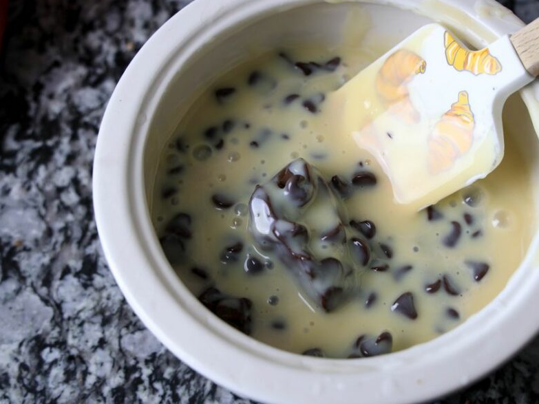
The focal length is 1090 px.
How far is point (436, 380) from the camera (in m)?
0.37
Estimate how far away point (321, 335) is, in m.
0.41
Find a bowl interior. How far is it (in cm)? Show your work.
Location: (299, 33)
Opposite edges: (186, 64), (522, 101)
Span in pixels = sqrt((522 - 186)^2 + (101 - 64)^2) = 338 px
True span ≈ 13.7 cm
Distance from the camera = focal length * true span / span in pixels = 1090 * 13.7 / 338 = 44.2 cm
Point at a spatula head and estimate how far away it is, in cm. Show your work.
Location: (434, 111)
Opposite edges: (380, 164), (508, 38)
Span in pixels = sqrt((508 - 380)^2 + (164 - 38)^2) = 180 px
True span ≈ 7.1 cm
Distance from the camera = focal length * true span / span in pixels = 1090 * 7.1 / 180 = 43.0 cm
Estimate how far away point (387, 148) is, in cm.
44.3
